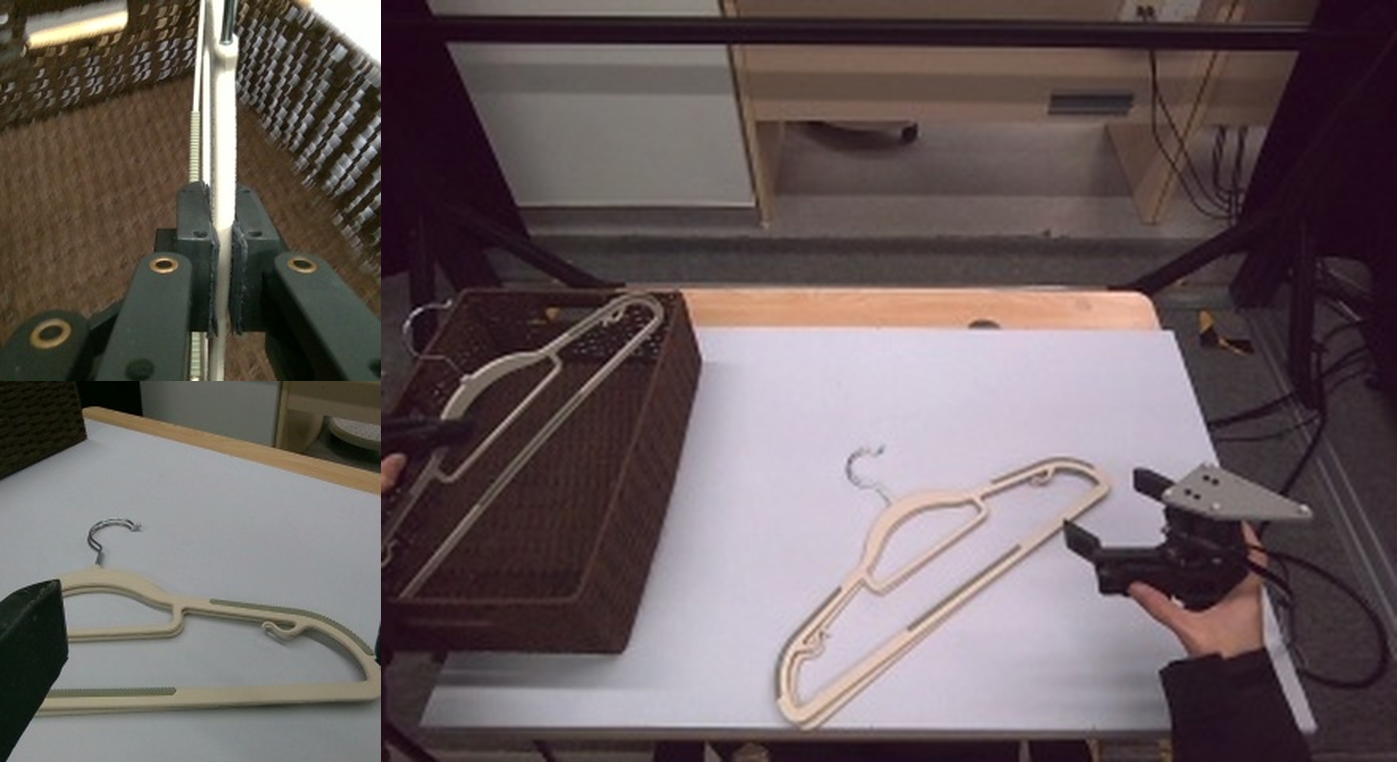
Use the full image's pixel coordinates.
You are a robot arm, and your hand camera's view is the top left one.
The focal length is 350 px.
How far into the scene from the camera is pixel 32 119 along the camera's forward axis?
30.8cm

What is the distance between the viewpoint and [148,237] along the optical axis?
0.262m

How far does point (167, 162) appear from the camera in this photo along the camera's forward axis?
29.8cm

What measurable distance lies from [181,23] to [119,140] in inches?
4.69

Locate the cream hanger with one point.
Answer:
(223, 143)

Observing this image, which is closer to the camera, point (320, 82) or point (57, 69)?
point (320, 82)

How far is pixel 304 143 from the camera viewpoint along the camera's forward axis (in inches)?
11.30

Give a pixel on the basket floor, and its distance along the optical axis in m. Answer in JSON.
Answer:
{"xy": [38, 221], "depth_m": 0.260}

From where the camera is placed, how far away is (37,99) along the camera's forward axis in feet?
0.971

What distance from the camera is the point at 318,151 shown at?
275 millimetres

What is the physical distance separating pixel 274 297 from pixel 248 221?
21 mm

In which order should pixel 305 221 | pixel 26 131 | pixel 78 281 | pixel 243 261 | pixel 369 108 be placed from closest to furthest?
pixel 243 261, pixel 369 108, pixel 78 281, pixel 305 221, pixel 26 131

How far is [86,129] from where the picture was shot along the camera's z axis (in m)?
0.308

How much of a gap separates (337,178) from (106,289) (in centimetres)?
19.0

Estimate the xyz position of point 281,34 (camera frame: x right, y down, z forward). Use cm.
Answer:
(6.8, -11.7, 26.0)

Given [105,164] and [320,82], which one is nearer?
[320,82]

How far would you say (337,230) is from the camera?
277 mm

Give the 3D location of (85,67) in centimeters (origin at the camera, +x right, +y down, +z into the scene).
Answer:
(-9.2, -10.7, 29.5)

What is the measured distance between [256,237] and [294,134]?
23.1 cm
